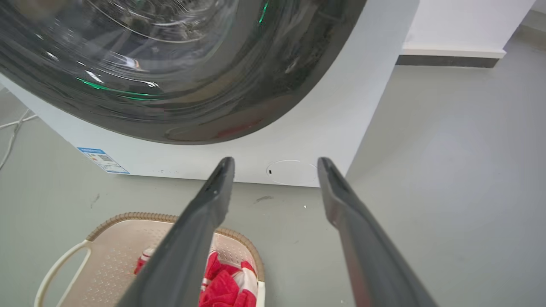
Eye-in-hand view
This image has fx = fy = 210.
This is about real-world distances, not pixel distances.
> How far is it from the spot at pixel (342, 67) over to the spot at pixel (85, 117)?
Approx. 38.6 centimetres.
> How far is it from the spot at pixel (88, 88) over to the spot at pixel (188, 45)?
Approx. 16.8 centimetres.
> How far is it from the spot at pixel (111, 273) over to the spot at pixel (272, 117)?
Approx. 41.6 centimetres.
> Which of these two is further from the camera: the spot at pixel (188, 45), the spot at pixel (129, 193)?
The spot at pixel (129, 193).
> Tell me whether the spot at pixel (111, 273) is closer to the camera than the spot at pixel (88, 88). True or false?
False.
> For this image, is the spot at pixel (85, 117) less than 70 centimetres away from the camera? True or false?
True.
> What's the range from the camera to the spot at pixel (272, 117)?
Approx. 27.2 centimetres.
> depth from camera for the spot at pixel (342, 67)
Approx. 25.1 centimetres.
